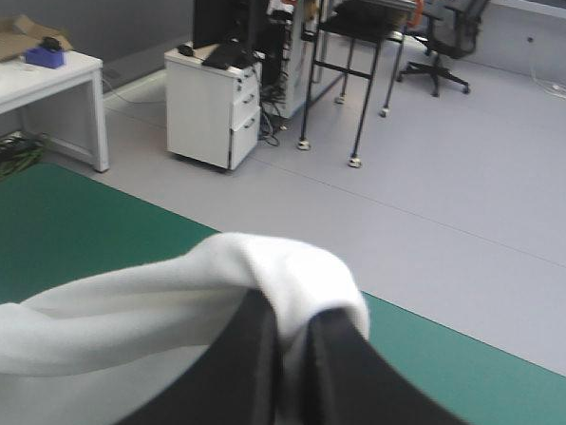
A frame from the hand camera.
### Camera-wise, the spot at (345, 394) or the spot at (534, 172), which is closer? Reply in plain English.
The spot at (345, 394) is closest.

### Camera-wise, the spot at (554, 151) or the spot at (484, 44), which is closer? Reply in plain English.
The spot at (554, 151) is closest.

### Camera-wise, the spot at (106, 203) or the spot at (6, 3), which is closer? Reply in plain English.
The spot at (106, 203) is closest.

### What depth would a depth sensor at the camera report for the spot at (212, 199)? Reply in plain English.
The depth is 2.46 m.

